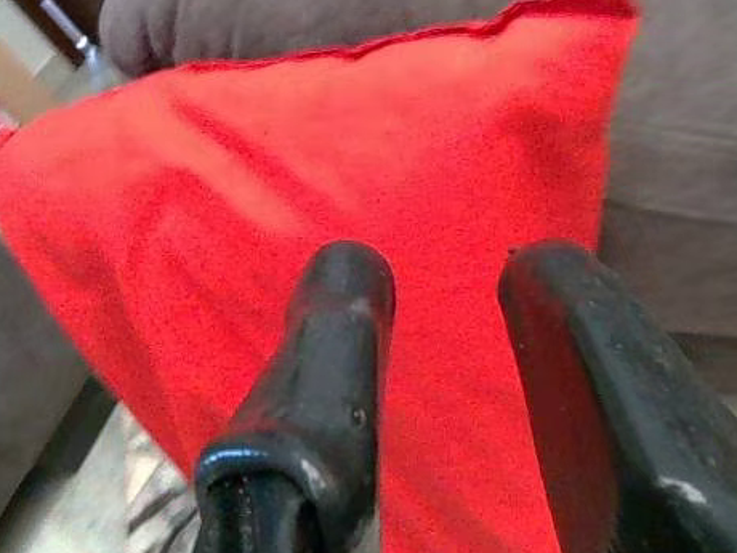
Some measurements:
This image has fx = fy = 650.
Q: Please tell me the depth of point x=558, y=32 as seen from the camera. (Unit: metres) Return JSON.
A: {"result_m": 0.223}
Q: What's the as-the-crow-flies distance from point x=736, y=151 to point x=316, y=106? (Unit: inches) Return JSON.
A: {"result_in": 7.5}
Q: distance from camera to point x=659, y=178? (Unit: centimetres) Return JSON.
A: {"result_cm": 30.9}
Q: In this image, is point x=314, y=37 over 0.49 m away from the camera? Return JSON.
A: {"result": false}
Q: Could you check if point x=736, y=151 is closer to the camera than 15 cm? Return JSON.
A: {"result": false}
